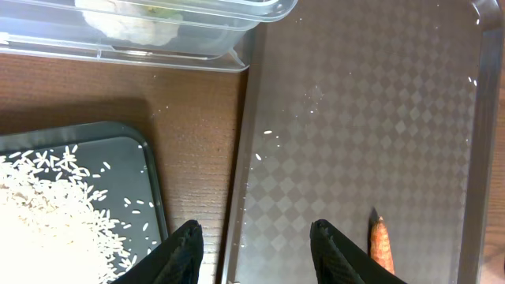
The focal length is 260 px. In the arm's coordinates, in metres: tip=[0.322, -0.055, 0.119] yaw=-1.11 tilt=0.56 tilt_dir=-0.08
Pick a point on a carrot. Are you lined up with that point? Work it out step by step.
Carrot: pixel (381, 255)
Where the gripper would land: (206, 184)
Error right in the picture ≈ 0.165 m
Error up in the picture ≈ -0.072 m
Picture right, in the arm's axes = (cos(yaw), sin(yaw)) = (cos(-1.11), sin(-1.11)) = (0.445, -0.896)
Picture up, in the arm's axes = (-sin(yaw), cos(yaw)) = (0.896, 0.445)
Move = error right × picture right + error up × picture up = 0.165 × (0.445, -0.896) + (-0.072) × (0.896, 0.445) = (0.009, -0.180) m
Target = tip + move = (0.322, -0.055) + (0.009, -0.180) = (0.331, -0.235) m
Distance to move = √(0.009² + (-0.180)²) = 0.180 m
Lined up (within 0.02 m)? 0.180 ≥ 0.02, so no
